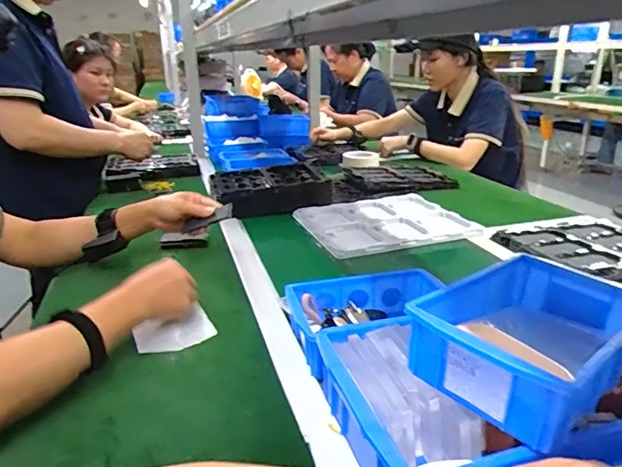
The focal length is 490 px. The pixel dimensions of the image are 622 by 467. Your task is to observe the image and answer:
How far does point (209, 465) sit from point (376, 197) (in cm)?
101.1

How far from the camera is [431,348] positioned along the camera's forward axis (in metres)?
0.38

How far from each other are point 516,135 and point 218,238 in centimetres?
126.8

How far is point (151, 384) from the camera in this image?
1.843ft

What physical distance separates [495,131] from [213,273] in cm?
125.1

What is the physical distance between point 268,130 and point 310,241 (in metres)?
0.85

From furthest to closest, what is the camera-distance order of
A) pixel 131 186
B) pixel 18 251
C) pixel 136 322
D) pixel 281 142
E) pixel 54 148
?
pixel 281 142 → pixel 131 186 → pixel 54 148 → pixel 18 251 → pixel 136 322

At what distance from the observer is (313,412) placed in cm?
82.1

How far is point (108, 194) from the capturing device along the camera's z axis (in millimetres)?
1373

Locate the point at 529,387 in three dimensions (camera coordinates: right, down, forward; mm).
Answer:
(143, 100, 318)

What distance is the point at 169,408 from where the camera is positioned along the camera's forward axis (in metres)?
0.54

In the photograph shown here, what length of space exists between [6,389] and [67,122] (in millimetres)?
868

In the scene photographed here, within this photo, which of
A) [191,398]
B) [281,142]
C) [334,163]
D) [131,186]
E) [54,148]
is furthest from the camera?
[281,142]

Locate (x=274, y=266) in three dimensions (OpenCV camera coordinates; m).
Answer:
(-0.090, 0.080, 1.188)

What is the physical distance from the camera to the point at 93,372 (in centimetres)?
54.2

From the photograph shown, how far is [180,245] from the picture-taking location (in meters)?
0.96

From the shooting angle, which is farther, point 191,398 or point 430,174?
point 430,174

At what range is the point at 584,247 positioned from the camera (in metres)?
0.89

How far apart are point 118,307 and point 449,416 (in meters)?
0.41

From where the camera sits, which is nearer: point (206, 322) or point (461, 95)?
point (206, 322)

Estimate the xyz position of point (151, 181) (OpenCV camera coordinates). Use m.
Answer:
(-0.485, -0.157, 1.478)

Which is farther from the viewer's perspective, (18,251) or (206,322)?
(18,251)

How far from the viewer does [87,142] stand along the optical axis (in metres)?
1.19
